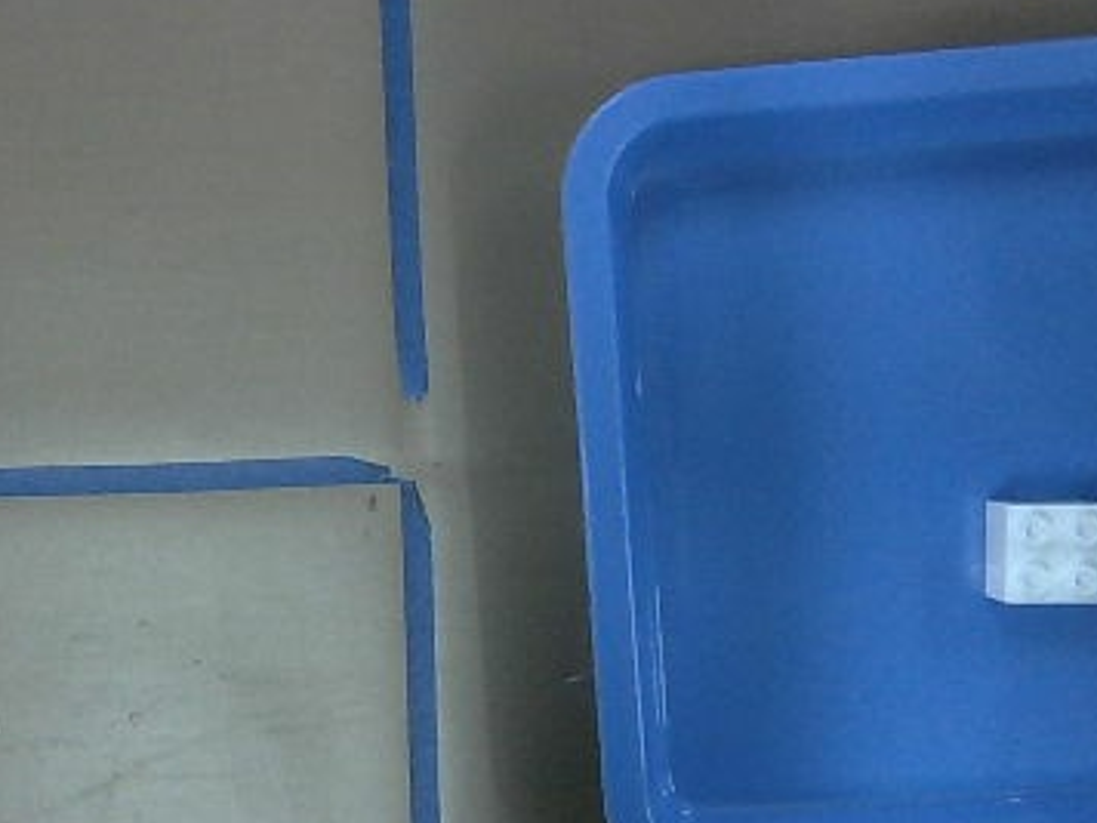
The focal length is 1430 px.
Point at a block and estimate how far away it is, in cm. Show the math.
Location: (1046, 547)
Edges: (1047, 503), (1047, 602)
Apparent size = 602 - 503 = 99 px
Actual size: about 3.2 cm
Depth = focal length * actual size / apparent size = 1430 * 3.2 / 99 = 46.2 cm
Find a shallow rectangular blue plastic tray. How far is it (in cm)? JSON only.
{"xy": [889, 294], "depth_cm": 47.5}
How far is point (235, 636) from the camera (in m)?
0.497
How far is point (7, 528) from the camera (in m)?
0.498
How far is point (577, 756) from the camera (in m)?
0.494
